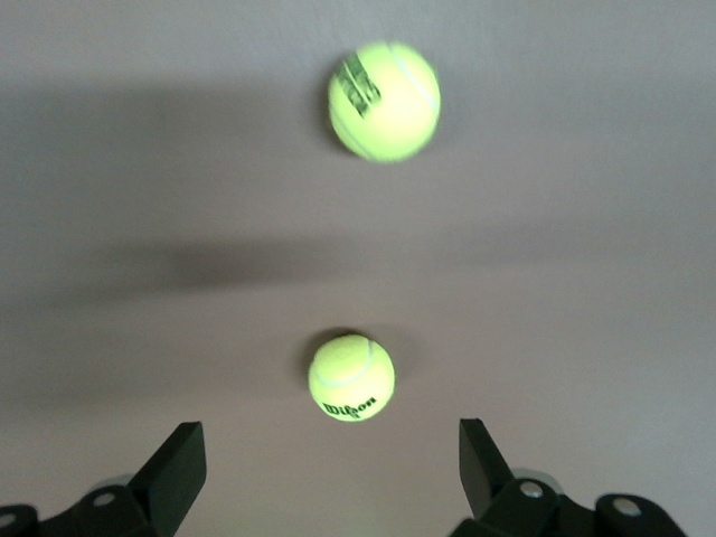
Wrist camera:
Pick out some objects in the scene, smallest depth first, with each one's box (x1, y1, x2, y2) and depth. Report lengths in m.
yellow tennis ball: [329, 41, 441, 162]; 0.243 m
yellow tennis ball: [309, 335, 395, 422]; 0.327 m

